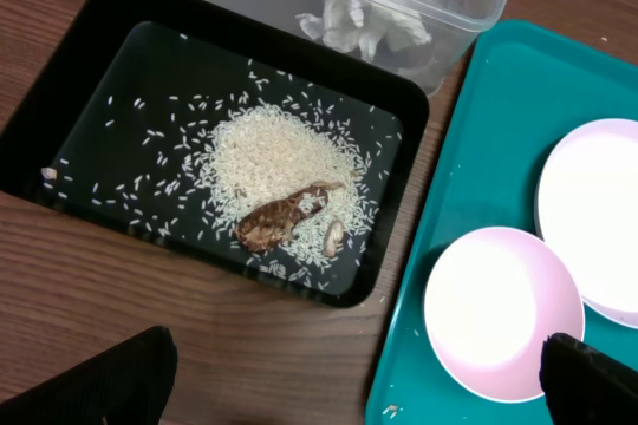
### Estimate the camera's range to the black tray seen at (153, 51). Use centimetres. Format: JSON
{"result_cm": 31.6}

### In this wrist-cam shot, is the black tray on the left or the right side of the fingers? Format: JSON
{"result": "left"}

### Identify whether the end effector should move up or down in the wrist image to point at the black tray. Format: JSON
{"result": "up"}

